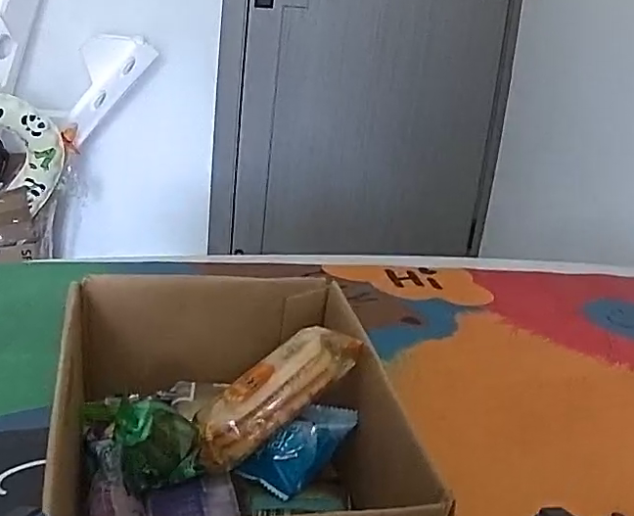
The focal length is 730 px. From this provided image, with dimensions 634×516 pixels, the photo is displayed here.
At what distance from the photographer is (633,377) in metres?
0.568

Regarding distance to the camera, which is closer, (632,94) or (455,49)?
(632,94)

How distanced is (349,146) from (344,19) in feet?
1.234

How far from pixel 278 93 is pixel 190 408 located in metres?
1.723

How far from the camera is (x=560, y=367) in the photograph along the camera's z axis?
0.571 meters

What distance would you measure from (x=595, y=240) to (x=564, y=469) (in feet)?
4.412

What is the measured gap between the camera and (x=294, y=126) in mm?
2072

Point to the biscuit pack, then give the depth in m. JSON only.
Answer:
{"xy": [286, 395], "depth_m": 0.348}

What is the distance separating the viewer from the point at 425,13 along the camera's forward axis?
2016mm

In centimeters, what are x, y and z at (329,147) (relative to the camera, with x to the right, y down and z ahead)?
(3.6, -32.4, 211.7)

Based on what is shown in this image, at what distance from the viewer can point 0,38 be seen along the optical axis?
1.710 m

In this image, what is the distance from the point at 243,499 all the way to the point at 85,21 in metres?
1.777

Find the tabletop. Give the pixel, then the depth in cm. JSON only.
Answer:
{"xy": [594, 431], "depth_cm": 48.9}

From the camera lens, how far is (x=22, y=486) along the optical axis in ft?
1.225

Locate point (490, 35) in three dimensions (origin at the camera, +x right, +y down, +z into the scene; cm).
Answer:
(51.8, -67.2, 207.7)

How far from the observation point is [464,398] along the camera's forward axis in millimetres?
513

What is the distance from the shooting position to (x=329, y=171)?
2.145 m

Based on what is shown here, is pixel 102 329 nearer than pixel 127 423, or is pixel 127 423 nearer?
pixel 127 423

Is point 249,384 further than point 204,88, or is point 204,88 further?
point 204,88
